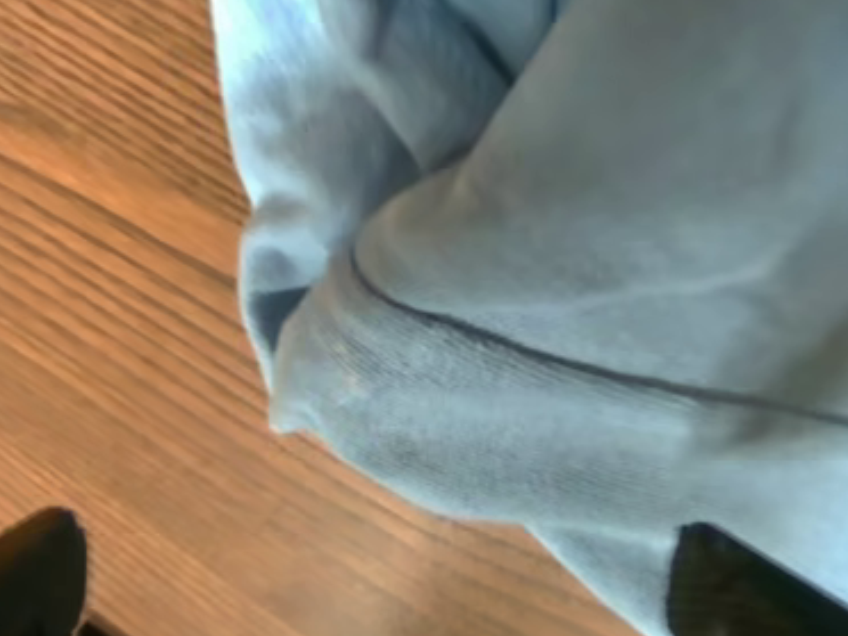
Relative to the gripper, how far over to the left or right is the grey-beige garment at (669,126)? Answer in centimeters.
4.2 centimeters to the right
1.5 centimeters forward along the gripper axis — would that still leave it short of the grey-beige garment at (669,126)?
yes
